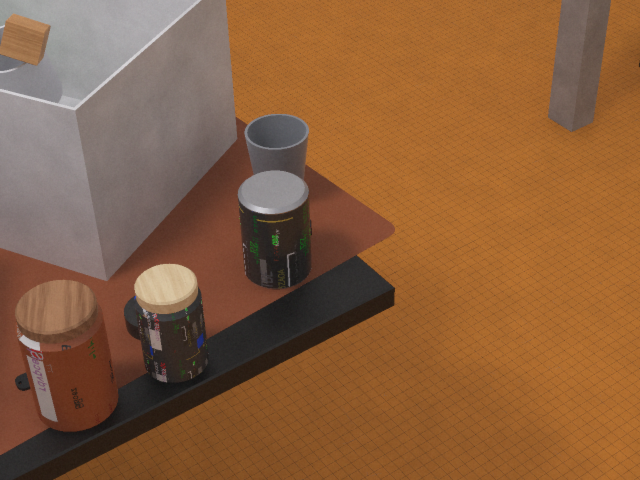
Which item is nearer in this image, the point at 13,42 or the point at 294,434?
the point at 13,42

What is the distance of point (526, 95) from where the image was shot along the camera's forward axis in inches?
104.42

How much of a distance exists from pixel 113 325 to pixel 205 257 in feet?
0.457

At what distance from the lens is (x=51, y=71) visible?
137.4cm

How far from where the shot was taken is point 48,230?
4.092ft

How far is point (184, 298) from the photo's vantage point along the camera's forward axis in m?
1.071

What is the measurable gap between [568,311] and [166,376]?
1134 millimetres

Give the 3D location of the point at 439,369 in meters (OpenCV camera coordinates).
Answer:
(0.205, 0.223, 1.978)

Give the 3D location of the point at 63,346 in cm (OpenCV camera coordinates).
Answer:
(-22.6, 9.4, 101.5)

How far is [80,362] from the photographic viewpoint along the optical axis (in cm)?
103.1

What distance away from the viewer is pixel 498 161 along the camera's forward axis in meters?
2.452

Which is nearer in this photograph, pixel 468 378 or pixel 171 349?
pixel 171 349

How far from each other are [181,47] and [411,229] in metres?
1.075

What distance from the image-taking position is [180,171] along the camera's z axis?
134.7cm

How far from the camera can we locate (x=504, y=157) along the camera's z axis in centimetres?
246.2

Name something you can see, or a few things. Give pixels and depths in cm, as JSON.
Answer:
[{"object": "block", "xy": [24, 39], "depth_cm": 129.0}, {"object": "can", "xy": [275, 229], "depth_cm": 118.1}]

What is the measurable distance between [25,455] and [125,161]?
0.332m

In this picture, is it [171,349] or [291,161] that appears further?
[291,161]
